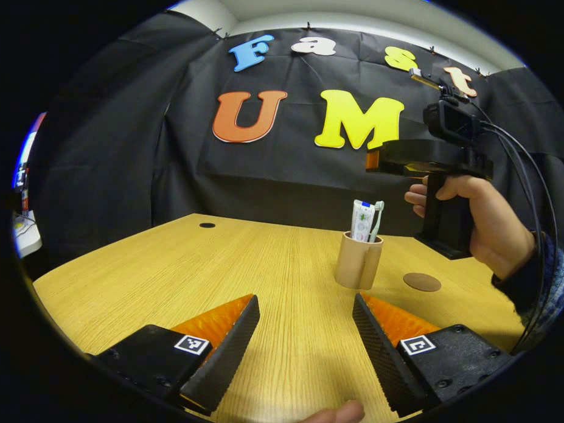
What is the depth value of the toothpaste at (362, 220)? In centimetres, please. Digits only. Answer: 30.0
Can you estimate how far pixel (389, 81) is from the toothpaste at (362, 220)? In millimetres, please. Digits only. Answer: 786
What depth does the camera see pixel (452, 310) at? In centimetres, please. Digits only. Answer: 18.1
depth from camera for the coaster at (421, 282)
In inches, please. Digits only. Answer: 11.3
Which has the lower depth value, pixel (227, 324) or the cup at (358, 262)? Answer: pixel (227, 324)
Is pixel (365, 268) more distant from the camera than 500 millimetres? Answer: No
